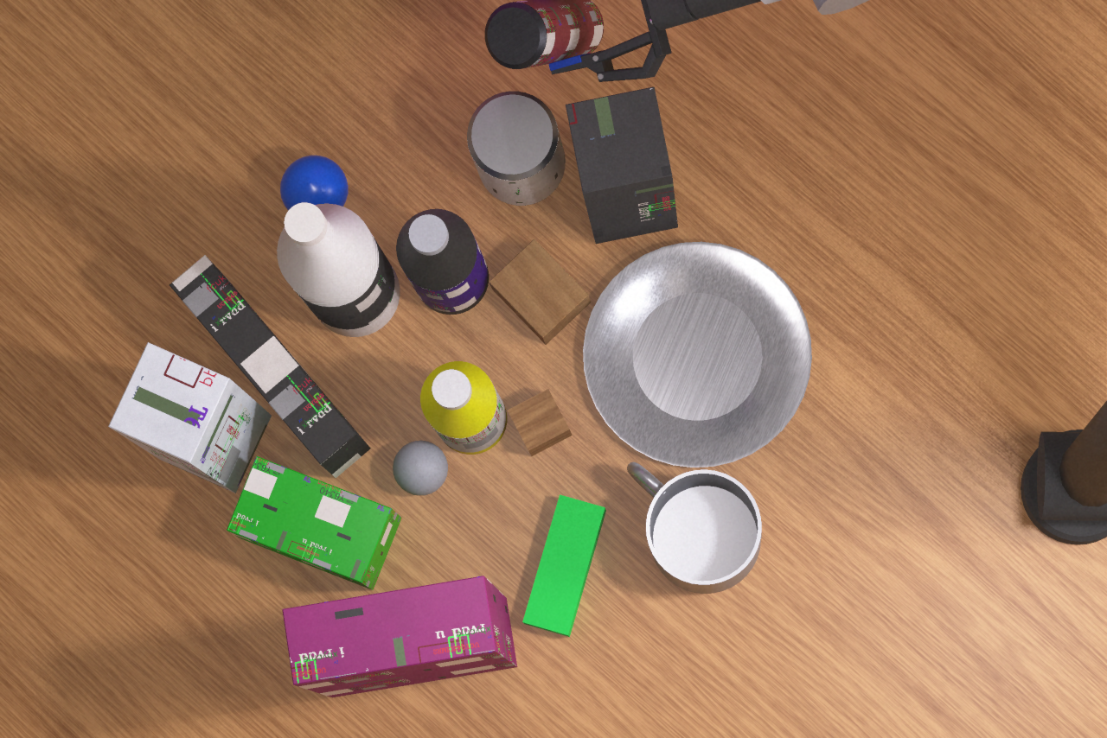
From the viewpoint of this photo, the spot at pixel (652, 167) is 2.4 meters away.
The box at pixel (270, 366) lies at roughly 2.5 meters from the camera.
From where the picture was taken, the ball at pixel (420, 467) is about 2.5 meters away.
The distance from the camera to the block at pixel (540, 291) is 2.5 meters.
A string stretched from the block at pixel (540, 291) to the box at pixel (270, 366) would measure 0.2 meters.
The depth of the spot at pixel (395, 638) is 2.3 meters.
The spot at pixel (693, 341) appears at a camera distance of 2.6 meters.
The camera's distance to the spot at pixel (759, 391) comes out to 2.5 meters.
